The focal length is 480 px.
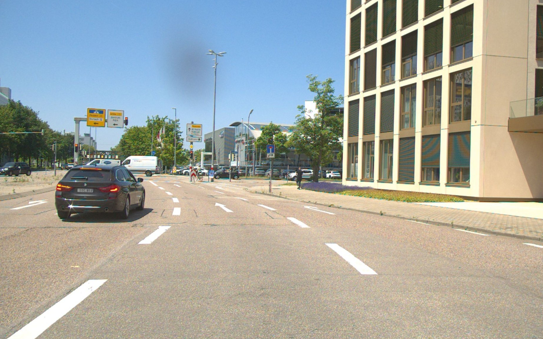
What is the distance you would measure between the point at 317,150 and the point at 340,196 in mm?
24347

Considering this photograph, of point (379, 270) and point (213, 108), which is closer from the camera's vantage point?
point (379, 270)

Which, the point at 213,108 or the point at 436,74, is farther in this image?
the point at 213,108

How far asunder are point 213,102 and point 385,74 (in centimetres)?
2358

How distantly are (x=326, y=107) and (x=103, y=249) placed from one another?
1841 inches

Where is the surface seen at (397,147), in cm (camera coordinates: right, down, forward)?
(916, -155, 3450)

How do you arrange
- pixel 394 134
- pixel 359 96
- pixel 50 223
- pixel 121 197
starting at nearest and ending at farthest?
1. pixel 50 223
2. pixel 121 197
3. pixel 394 134
4. pixel 359 96

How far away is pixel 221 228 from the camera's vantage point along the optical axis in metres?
11.5

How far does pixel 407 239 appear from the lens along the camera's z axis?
1069 cm

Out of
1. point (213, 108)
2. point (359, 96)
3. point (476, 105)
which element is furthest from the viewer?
point (213, 108)

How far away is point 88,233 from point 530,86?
84.9ft

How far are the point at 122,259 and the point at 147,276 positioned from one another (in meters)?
1.27

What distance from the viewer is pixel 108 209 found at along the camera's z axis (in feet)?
41.0

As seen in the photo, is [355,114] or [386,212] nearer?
[386,212]

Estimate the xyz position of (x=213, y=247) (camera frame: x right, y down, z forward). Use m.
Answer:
(-1.07, 1.36, 8.78)

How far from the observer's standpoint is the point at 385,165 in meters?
37.2

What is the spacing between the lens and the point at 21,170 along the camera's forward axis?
50167 millimetres

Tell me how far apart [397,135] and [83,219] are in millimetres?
26107

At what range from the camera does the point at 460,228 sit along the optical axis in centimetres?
1371

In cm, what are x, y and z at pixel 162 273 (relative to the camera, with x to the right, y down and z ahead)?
(-148, 136, 655)

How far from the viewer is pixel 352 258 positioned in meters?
8.07

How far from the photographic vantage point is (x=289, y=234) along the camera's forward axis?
1071 centimetres

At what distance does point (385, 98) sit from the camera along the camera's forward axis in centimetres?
3652
